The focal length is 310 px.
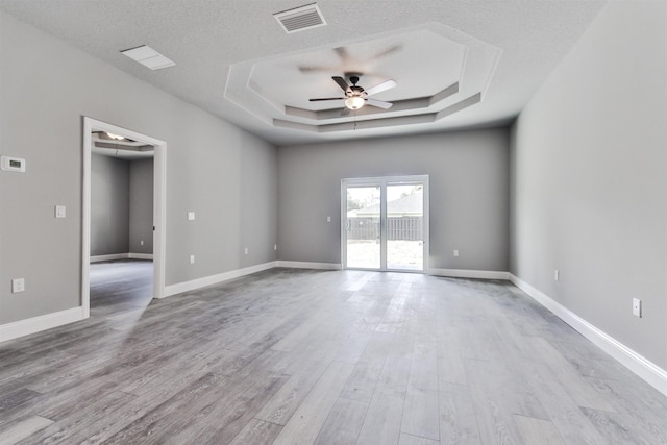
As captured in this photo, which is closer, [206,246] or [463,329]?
[463,329]

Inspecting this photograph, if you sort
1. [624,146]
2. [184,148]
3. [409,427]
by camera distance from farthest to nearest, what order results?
[184,148] → [624,146] → [409,427]

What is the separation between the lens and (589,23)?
2686mm

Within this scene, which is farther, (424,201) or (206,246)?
(424,201)

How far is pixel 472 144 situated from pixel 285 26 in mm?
4412

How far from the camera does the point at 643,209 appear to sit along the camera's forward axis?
2.07 m

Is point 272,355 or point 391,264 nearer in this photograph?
point 272,355

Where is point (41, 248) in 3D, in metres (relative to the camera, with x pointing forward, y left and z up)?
(2.92, 2.79, -0.25)

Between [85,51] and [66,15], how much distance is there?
0.62 metres

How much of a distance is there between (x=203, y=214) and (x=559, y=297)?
5.02 metres

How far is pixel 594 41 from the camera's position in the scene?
2.66m

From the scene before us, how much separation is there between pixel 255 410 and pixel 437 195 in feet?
17.6

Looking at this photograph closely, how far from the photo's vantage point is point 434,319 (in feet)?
10.8

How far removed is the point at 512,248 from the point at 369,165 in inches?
125

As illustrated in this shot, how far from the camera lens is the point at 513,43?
9.84ft

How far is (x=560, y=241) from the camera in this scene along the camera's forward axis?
341 centimetres

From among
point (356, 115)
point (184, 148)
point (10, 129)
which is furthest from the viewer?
point (356, 115)

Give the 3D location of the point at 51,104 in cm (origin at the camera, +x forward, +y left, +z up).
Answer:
(299, 277, 116)

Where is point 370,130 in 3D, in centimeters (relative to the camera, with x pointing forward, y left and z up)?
(591, -72, 178)

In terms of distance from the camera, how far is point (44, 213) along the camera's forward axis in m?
2.95

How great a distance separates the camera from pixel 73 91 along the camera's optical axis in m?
3.18

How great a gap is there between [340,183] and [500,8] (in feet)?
14.9

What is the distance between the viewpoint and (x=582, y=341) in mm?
2684
